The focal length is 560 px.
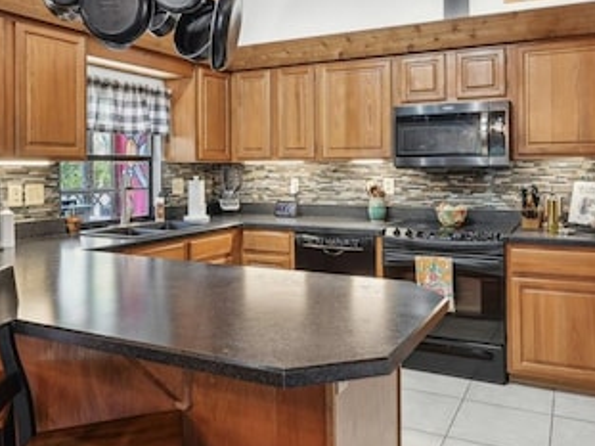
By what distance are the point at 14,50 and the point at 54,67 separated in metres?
0.27

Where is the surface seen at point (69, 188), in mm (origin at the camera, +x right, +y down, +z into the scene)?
(-1581, -254, 3940)

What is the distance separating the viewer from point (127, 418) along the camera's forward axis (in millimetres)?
1698

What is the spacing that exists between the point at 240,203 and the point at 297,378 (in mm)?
3977

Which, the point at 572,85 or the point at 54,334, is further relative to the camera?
the point at 572,85

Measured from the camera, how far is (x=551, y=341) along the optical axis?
351 centimetres

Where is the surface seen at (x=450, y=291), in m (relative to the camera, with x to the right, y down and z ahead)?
(0.98, 0.42, 3.69)

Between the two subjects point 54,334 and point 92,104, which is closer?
point 54,334

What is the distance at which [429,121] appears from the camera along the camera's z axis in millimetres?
4013

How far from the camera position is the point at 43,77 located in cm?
317

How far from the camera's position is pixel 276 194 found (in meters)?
5.05

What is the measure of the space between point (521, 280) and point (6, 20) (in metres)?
3.33

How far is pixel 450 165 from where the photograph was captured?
13.0 ft

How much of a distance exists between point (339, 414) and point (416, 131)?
2.91 m

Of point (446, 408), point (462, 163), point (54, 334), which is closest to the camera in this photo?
point (54, 334)

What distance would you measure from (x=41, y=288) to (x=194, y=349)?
39.4 inches

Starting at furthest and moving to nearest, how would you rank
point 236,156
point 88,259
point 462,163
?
point 236,156, point 462,163, point 88,259

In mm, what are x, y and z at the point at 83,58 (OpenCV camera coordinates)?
(-1327, -1027, 3412)

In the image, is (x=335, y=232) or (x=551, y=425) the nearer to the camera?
(x=551, y=425)

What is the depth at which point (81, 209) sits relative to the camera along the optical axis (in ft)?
13.3

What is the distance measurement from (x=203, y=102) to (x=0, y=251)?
2.07 meters

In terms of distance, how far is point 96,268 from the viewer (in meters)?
2.49

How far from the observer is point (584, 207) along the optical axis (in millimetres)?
3782
